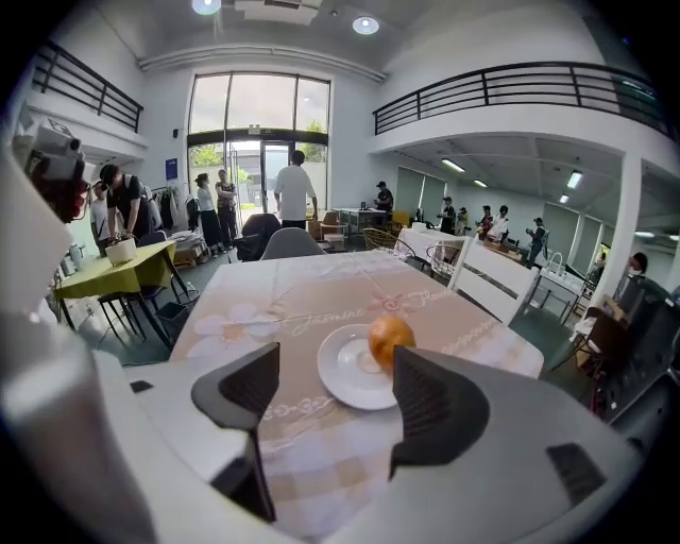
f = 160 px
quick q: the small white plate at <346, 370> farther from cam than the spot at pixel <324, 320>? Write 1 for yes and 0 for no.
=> 0
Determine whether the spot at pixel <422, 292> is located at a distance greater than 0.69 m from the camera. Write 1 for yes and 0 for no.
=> 0
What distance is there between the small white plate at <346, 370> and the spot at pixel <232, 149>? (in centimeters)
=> I get 476.8 cm.
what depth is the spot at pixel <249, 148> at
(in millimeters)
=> The camera is 3046 mm from the spot at pixel <249, 148>.
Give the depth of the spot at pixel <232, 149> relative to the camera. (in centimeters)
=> Somewhere near 288.2 cm.
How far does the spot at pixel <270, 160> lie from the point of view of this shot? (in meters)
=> About 3.358 m from the camera.
